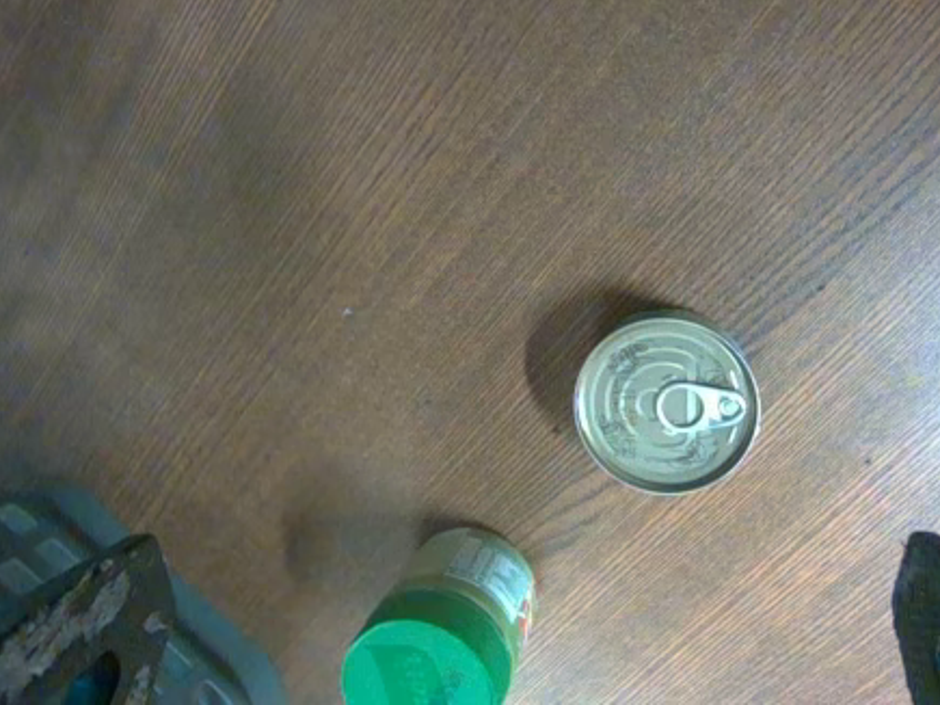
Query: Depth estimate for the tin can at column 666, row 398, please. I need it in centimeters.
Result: 29.1 centimeters
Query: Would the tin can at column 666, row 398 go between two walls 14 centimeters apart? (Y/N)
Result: Y
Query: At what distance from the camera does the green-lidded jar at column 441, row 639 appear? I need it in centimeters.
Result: 27.3 centimeters
